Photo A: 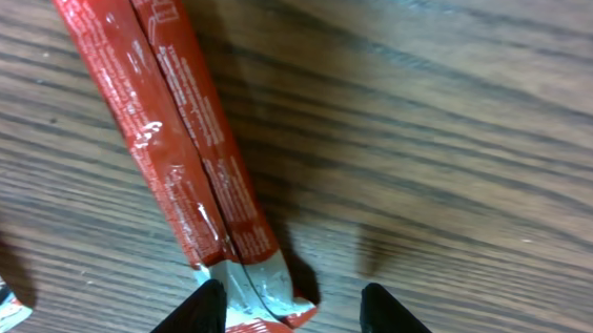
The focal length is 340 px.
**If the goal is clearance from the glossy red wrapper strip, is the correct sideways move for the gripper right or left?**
right

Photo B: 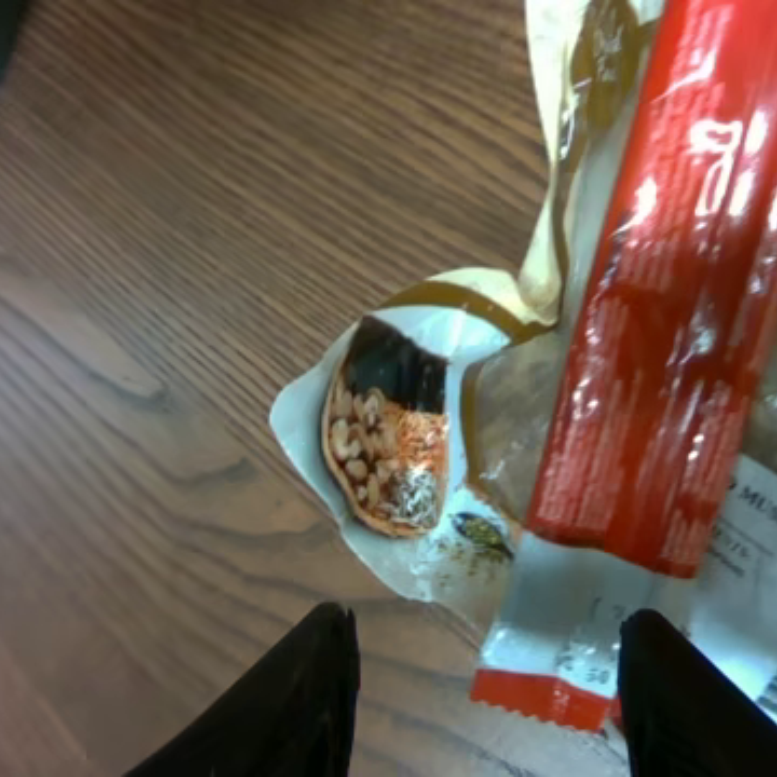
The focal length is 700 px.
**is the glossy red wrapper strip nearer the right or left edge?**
right

